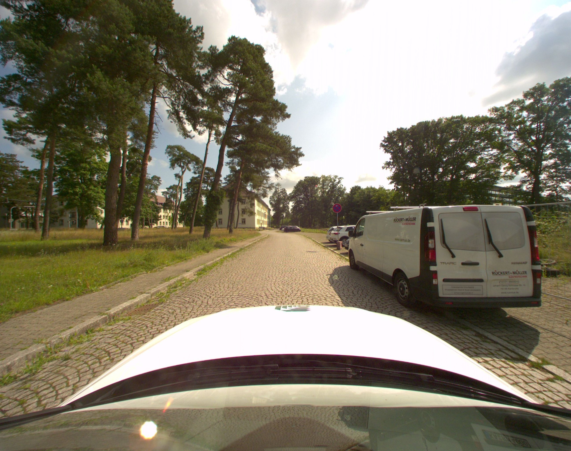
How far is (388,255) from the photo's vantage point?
4777 mm

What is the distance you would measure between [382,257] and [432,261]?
66.9 inches

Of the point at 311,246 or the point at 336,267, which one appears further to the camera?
the point at 311,246

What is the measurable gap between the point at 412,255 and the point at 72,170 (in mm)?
53119

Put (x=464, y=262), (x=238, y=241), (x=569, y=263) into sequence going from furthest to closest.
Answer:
(x=238, y=241), (x=569, y=263), (x=464, y=262)

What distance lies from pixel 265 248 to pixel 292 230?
38325 mm

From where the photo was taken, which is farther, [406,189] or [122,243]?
[406,189]

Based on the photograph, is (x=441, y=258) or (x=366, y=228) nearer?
(x=441, y=258)

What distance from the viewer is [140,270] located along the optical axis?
269 inches

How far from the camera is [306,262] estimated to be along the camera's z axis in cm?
906

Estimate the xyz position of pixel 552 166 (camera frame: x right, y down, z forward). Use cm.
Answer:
(4177, -908, 3390)

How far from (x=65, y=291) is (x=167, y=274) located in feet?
7.88

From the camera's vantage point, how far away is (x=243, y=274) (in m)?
6.85

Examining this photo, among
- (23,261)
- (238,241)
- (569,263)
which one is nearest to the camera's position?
(569,263)

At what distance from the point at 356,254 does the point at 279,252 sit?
19.6 feet

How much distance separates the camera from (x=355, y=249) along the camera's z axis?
286 inches

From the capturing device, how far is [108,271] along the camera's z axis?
6358mm

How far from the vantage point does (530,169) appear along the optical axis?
119ft

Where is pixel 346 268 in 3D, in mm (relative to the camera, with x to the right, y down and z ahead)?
(2114, 1599, 7898)

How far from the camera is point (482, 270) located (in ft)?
11.4

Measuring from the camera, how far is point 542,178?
38126 mm

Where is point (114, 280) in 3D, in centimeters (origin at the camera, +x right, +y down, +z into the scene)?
(-467, 147, 571)

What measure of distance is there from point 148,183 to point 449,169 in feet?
274
